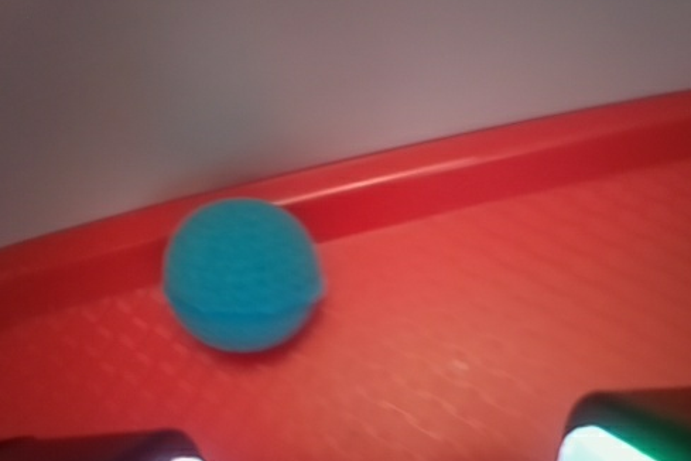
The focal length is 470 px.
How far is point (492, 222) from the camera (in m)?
0.161
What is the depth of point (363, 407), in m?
0.140
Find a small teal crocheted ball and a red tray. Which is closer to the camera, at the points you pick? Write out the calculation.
Small teal crocheted ball: at (243, 283), depth ≈ 12.6 cm
Red tray: at (505, 283), depth ≈ 15.4 cm
Comparison: 12.6 < 15.4
Answer: small teal crocheted ball
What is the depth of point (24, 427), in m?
0.138
